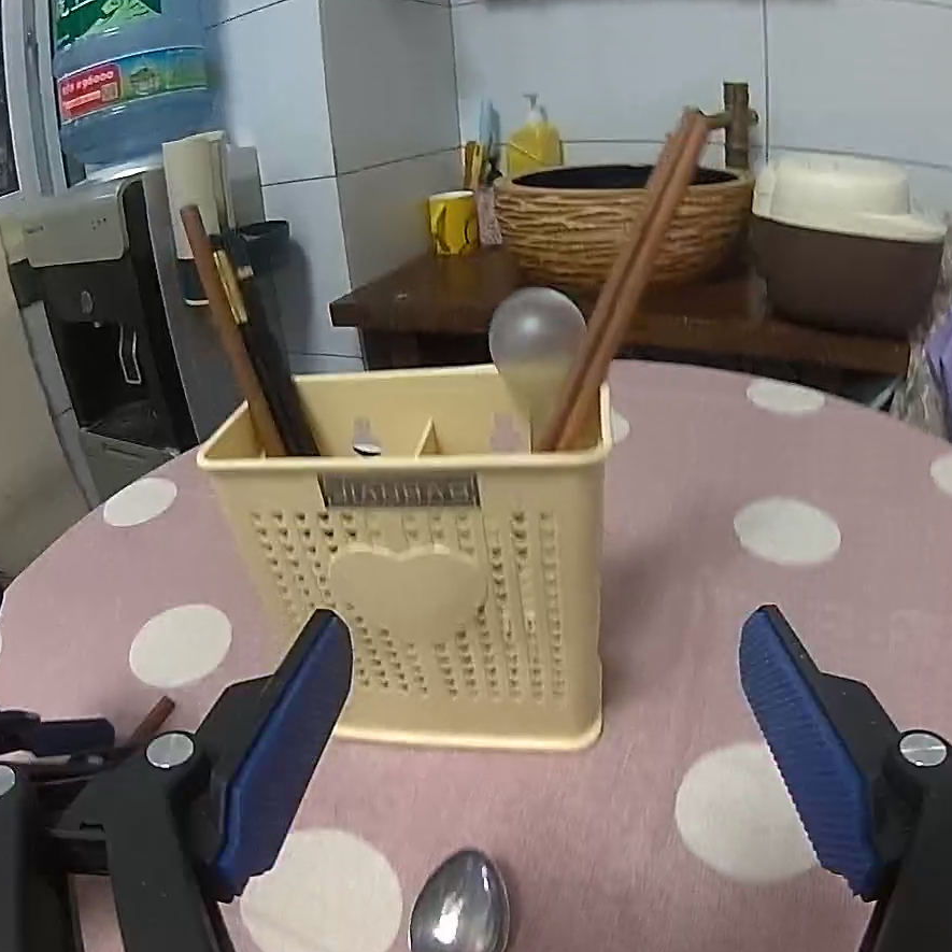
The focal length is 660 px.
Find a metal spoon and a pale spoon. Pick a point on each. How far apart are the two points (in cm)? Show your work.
Metal spoon: at (462, 918), depth ~ 18.8 cm
Pale spoon: at (540, 337), depth ~ 24.1 cm
Offset in the image plane ~ 20.7 cm
Depth offset = 24.1 - 18.8 = 5.3 cm
Distance = sqrt(offset in the image plane**2 + depth offset**2) = sqrt(20.7**2 + 5.3**2) = 21.4 cm
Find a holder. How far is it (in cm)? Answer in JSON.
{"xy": [438, 568], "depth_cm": 21.9}
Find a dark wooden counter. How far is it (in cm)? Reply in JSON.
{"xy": [438, 299], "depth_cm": 89.7}
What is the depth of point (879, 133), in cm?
94.8
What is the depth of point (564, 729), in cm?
27.0
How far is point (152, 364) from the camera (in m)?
0.833
